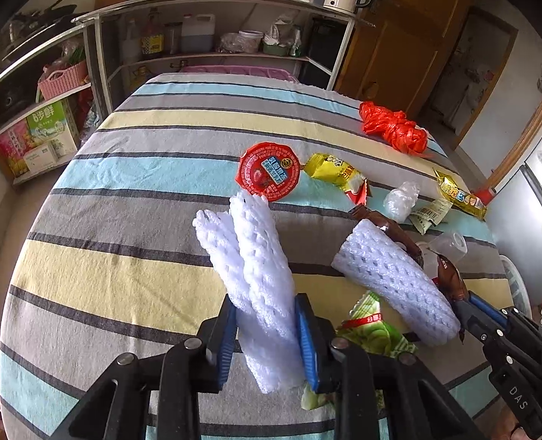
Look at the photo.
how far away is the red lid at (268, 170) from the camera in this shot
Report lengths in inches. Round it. Estimated at 6 inches.
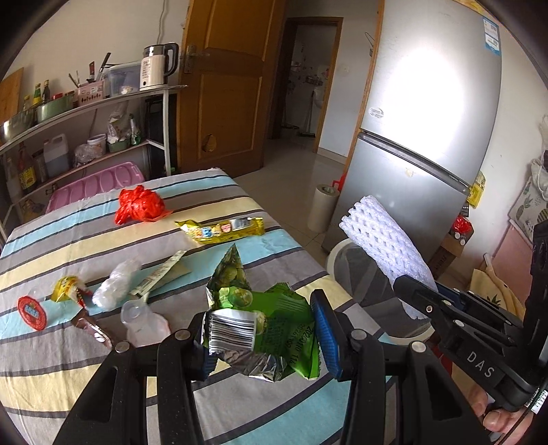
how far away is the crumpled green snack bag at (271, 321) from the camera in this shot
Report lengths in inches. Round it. Estimated at 3 inches.
